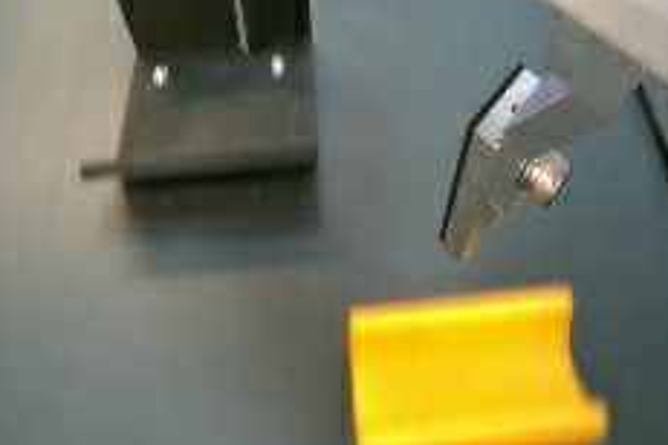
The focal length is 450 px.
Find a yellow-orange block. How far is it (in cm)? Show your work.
Location: (478, 379)
Edges: (353, 394), (575, 369)
Apparent span = sqrt((575 - 353)^2 + (394 - 369)^2) = 223 px
Actual span ≈ 9.8 cm
Depth = focal length * actual span / apparent span = 450 * 9.8 / 223 = 19.8 cm
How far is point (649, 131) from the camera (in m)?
0.273
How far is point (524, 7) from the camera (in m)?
0.323
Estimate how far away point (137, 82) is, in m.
0.293
